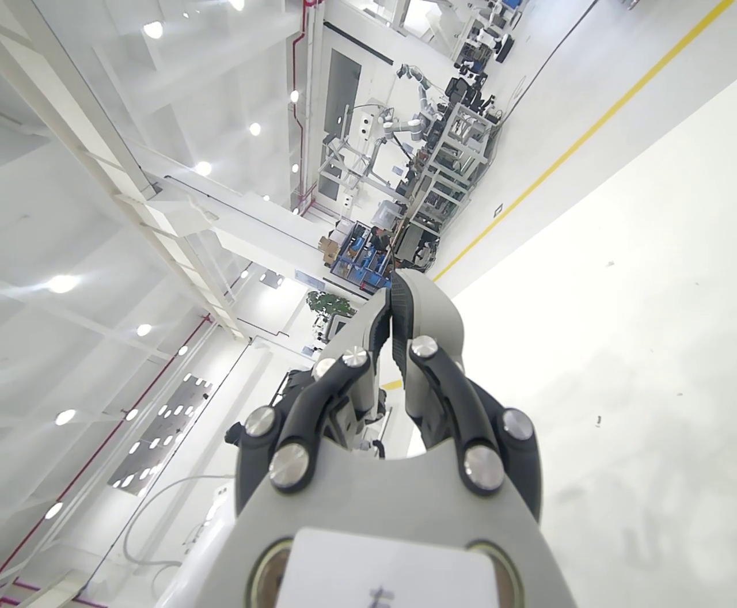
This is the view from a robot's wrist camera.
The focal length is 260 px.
nearer to lens (the spot at pixel column 138, row 130 / the spot at pixel column 209, row 329): the spot at pixel column 138, row 130
line length the spot at pixel column 181, row 539 to the spot at pixel column 242, row 295: 15.6 feet
nearer of the spot at pixel column 268, row 365 and the spot at pixel column 181, row 539: the spot at pixel column 181, row 539
